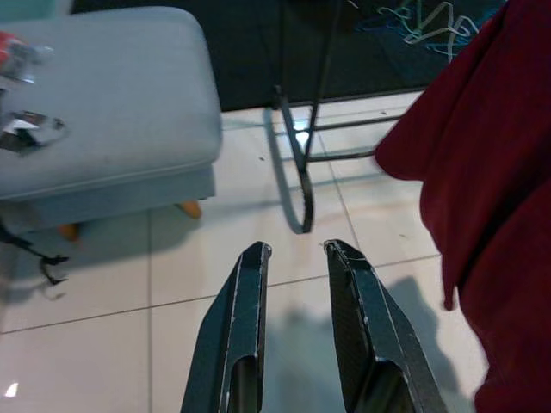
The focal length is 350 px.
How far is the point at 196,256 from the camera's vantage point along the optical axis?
92.4cm

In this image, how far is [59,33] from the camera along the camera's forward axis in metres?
0.844

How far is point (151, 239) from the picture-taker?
3.119 ft

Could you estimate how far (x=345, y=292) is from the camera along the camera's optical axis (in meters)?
0.085

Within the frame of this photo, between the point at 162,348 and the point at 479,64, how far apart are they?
2.666ft

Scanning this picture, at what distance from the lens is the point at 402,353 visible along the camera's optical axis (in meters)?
0.067

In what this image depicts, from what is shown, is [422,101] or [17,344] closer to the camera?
[422,101]

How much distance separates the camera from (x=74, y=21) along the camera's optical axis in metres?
0.876

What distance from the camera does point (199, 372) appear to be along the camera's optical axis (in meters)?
0.064

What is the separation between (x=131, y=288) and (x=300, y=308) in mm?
424

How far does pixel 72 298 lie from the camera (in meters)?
0.869

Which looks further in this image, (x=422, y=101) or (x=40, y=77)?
(x=40, y=77)

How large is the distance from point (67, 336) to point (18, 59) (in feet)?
2.065

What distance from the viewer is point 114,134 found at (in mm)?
668

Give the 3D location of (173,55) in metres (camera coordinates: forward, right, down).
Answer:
(0.810, -0.239, -0.345)

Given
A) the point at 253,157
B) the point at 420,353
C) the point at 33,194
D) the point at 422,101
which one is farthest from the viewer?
the point at 253,157

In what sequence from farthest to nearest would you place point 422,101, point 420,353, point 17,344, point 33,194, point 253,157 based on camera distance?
point 253,157
point 17,344
point 33,194
point 422,101
point 420,353

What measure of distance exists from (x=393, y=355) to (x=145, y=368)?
86.4cm

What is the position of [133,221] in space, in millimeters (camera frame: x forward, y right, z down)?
(978, -401, 45)

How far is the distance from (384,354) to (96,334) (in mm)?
926

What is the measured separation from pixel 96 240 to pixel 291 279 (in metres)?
0.532

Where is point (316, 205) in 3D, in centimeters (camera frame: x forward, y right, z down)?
(100.3, 11.0, 0.0)
